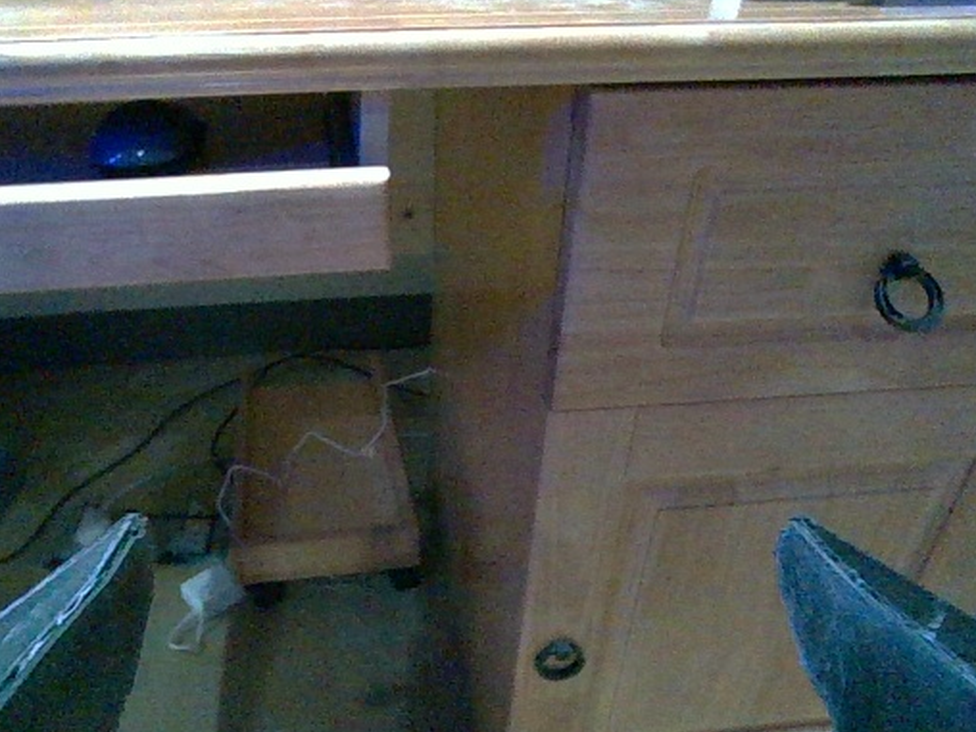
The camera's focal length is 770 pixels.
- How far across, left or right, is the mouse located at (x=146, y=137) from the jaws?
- 5.3 inches to the left
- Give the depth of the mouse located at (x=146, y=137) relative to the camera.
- 15.0 inches
